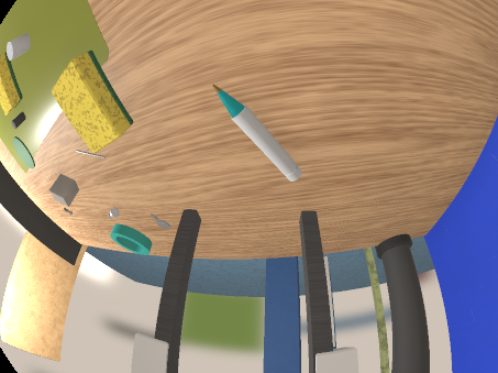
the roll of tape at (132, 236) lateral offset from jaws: Left: 28.5 cm.
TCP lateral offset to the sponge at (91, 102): Left: 15.3 cm.
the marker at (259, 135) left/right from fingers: Right: 0.4 cm.
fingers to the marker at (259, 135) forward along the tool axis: 7.7 cm.
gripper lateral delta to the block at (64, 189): Left: 36.5 cm.
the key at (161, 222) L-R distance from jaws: Left: 18.6 cm.
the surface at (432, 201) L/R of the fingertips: Right.
